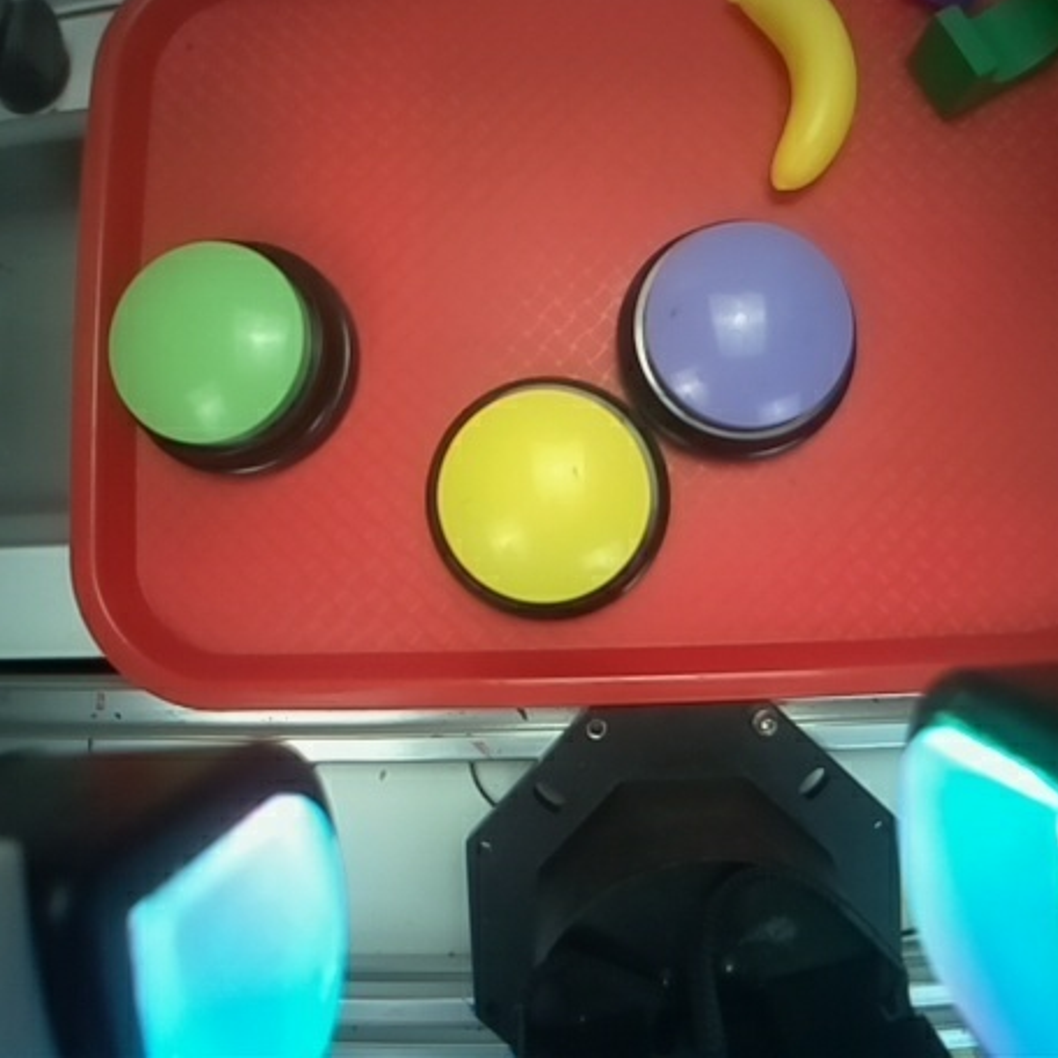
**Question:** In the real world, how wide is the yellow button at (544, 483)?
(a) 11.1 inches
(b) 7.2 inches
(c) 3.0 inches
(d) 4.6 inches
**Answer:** c

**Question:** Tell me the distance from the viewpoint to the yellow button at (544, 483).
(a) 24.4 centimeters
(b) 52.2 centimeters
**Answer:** a

